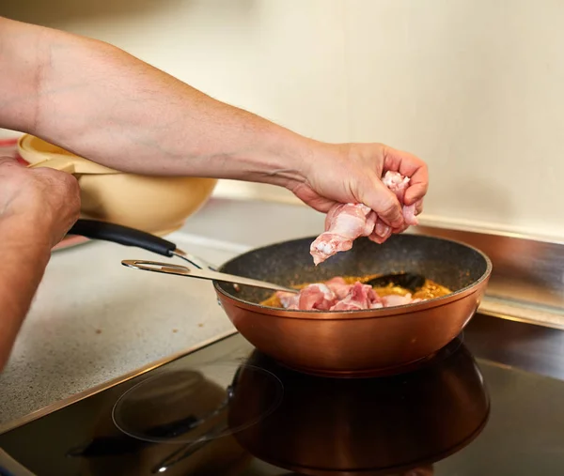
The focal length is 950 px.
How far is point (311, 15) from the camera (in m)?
1.337
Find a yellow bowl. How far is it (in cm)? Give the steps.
Pixel: (123, 189)
Edges: (18, 151), (193, 213)
Size in pixels = √((193 − 18)² + (213 − 151)²) = 186 px
Physical size ≈ 22.8 cm
Distance = focal length × physical size / size in pixels = 950 × 22.8 / 186 = 116.5 cm
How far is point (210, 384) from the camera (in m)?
1.078
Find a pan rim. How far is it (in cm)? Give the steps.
Pixel: (361, 312)
Edges: (216, 291), (489, 276)
Size in pixels = √((489 − 216)² + (291 − 276)²) = 273 px
Physical size ≈ 27.5 cm
Distance = focal length × physical size / size in pixels = 950 × 27.5 / 273 = 95.7 cm
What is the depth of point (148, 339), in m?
1.241
